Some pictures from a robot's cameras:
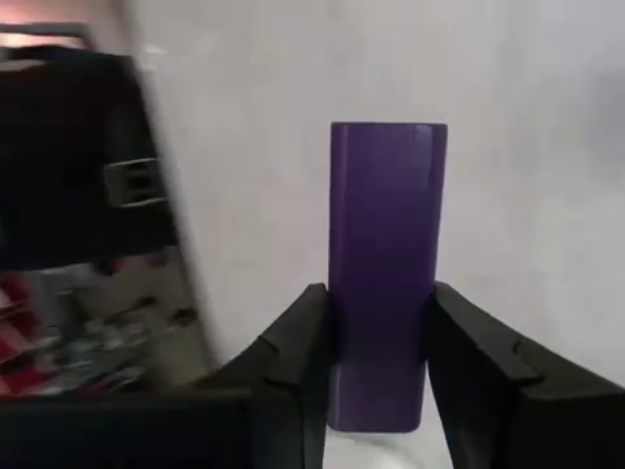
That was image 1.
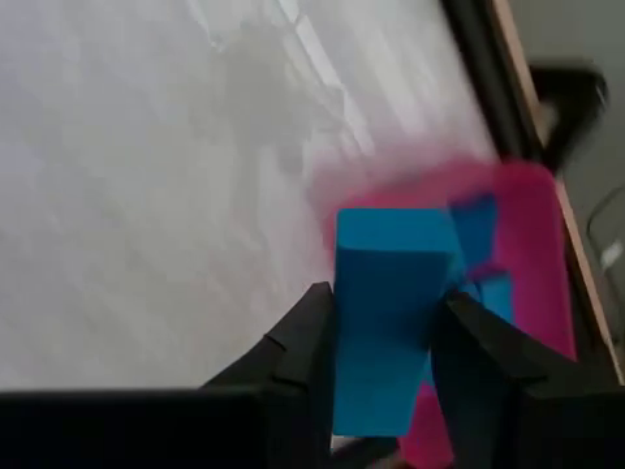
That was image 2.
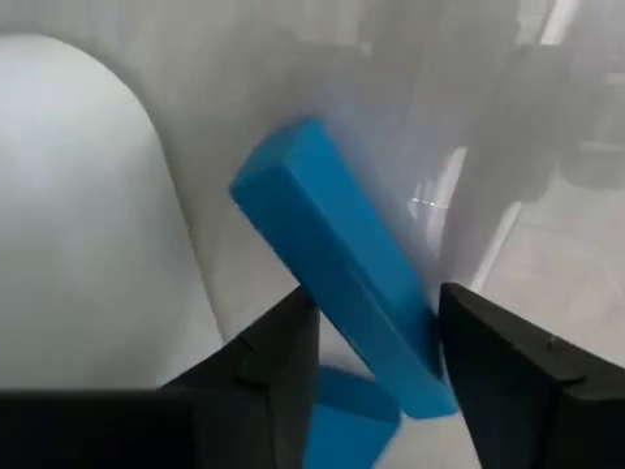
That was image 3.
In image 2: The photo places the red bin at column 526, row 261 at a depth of 270 mm.
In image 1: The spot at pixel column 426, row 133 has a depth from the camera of 83 mm.
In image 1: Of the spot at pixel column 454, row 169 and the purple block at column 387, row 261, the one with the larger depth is the spot at pixel column 454, row 169.
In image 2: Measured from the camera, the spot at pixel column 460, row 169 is 290 mm away.
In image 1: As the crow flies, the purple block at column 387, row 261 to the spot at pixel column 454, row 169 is 149 mm.
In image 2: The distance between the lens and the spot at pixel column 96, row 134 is 245 mm.
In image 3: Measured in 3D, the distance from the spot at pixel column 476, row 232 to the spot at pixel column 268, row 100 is 58 mm.
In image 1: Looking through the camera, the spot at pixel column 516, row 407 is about 59 mm away.
